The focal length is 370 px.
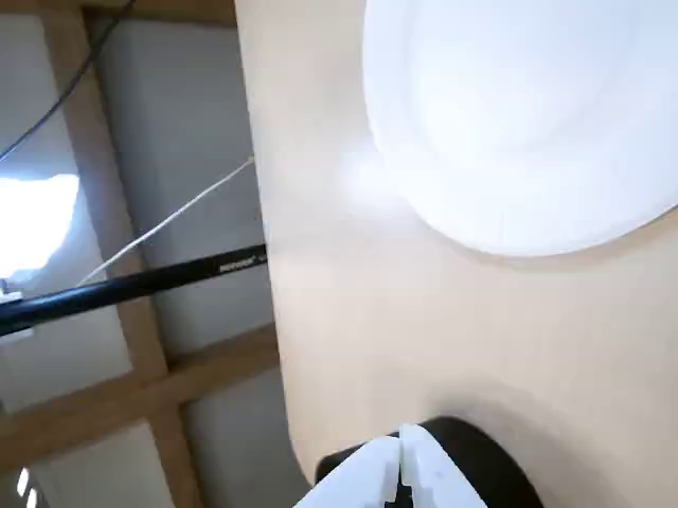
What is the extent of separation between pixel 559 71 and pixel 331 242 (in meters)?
0.198

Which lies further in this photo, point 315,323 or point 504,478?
point 315,323

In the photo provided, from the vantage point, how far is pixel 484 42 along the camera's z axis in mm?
166

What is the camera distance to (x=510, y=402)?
209 mm

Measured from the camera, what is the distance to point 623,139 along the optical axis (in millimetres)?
129

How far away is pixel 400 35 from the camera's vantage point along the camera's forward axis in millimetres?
203

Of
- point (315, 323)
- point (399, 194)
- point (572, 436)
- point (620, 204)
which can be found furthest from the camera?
point (315, 323)

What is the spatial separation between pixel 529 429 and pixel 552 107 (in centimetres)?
16.4

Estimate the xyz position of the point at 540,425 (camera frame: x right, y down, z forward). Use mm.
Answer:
(124, 79, 198)

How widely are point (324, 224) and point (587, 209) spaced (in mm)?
202

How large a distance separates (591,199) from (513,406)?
12.3 cm

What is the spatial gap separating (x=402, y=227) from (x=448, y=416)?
0.132 metres

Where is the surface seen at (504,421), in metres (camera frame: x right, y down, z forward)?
(0.114, 0.084, 0.215)

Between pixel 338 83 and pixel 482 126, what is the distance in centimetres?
13.1

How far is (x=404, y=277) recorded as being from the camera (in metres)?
0.255

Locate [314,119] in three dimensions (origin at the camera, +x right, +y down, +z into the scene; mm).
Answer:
(4, -131, 302)

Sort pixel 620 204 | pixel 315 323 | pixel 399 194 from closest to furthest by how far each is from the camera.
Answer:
pixel 620 204
pixel 399 194
pixel 315 323

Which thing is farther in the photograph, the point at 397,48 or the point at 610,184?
the point at 397,48

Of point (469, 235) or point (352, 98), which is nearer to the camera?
point (469, 235)

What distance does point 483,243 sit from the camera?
0.186 metres

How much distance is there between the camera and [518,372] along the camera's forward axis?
0.656 ft

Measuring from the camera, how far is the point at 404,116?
0.709 ft

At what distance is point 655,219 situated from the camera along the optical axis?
0.128m
